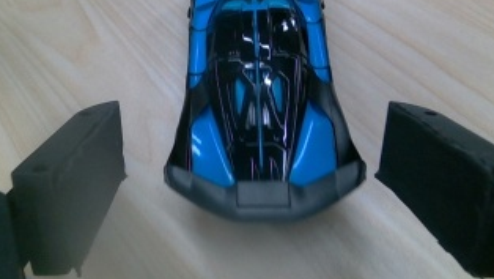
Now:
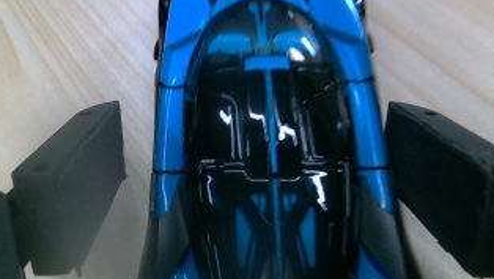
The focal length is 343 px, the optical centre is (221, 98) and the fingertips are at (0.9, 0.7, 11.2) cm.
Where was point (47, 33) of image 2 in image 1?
[114, 16]
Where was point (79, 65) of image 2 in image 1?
[136, 33]
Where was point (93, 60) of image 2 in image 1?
[145, 30]
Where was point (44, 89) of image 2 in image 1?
[113, 47]
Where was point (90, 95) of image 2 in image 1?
[144, 50]
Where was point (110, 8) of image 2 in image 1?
out of view
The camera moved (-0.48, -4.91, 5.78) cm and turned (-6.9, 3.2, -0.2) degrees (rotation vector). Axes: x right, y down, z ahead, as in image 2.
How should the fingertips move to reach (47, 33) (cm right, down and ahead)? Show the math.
In image 1: (114, 16)
Lens distortion: small
With the camera's turn undone = (114, 16) rotated by (6.9, -3.2, 0.2) degrees = (88, -32)
Disparity in y = -32 - 33 = -65 px
Pixels from centre = -32 - 98 = -130 px
Depth = (focal length × move down - pixels from centre × move ahead) / disparity = (343 × (-4.91) - (-130) × 5.78) / (-65) = (-1684.13 - (-751.4)) / (-65) = -932.73 / (-65) = 14.3 cm
Right of the camera = (x - centre x) × depth / focal length = (47 - 221) × 14.3 / 343 = -7.3 cm
Down from the camera = (y - centre y) × depth / focal length = (33 - 98) × 14.3 / 343 = -2.7 cm
From the fingertips = (right, down, depth) - fingertips = (-7.3, -2.7, 14.3) - (0.9, 0.7, 11.2) = (-8.2, -3.4, 3.1) cm
Between the fingers? no
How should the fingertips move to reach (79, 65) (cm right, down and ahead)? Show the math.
In image 1: (136, 33)
Lens distortion: small
With the camera's turn undone = (136, 33) rotated by (6.9, -3.2, 0.2) degrees = (113, -13)
Disparity in y = -13 - 65 = -78 px
Pixels from centre = -13 - 98 = -111 px
Depth = (focal length × move down - pixels from centre × move ahead) / disparity = (343 × (-4.91) - (-111) × 5.78) / (-78) = (-1684.13 - (-641.58)) / (-78) = -1042.55 / (-78) = 13.4 cm
Right of the camera = (x - centre x) × depth / focal length = (79 - 221) × 13.4 / 343 = -5.5 cm
Down from the camera = (y - centre y) × depth / focal length = (65 - 98) × 13.4 / 343 = -1.3 cm
From the fingertips = (right, down, depth) - fingertips = (-5.5, -1.3, 13.4) - (0.9, 0.7, 11.2) = (-6.4, -2.0, 2.2) cm
Between the fingers? no
